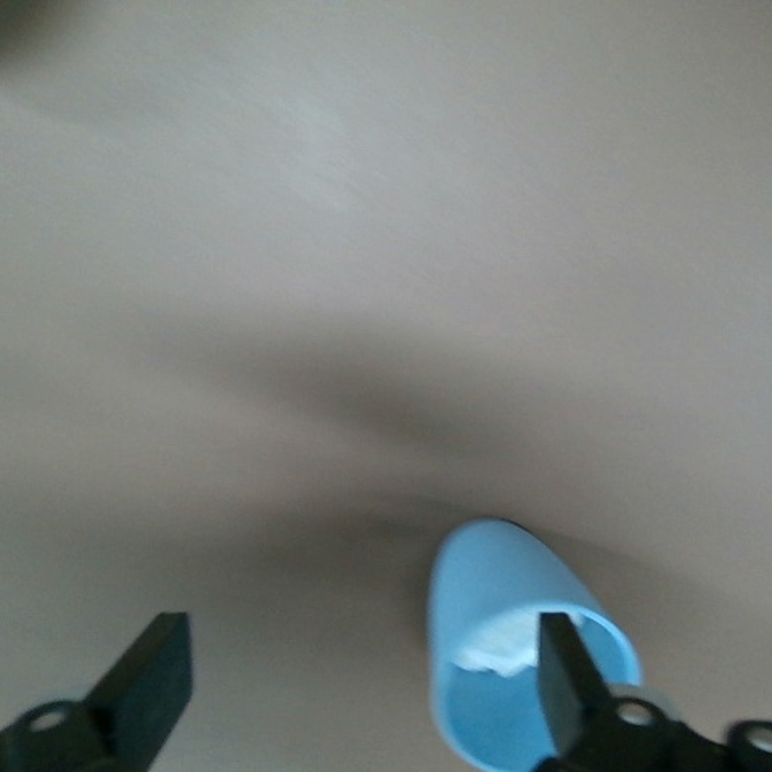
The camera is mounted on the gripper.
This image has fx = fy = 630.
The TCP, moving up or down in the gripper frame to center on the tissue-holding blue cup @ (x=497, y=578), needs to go 2.3 cm down.
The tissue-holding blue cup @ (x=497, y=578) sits 10.8 cm from the gripper's fingertips.
